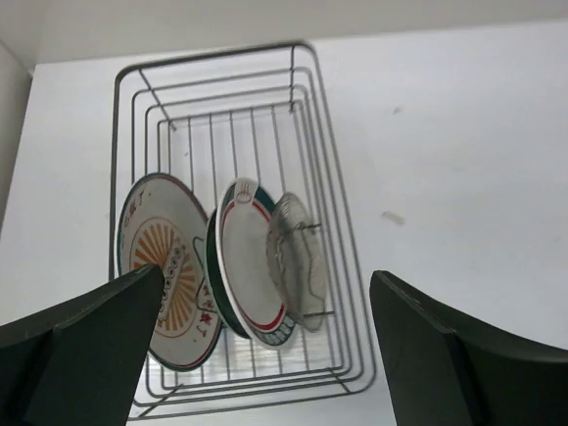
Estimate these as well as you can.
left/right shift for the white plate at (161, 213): left by 5 inches
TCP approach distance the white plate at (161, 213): 7 inches
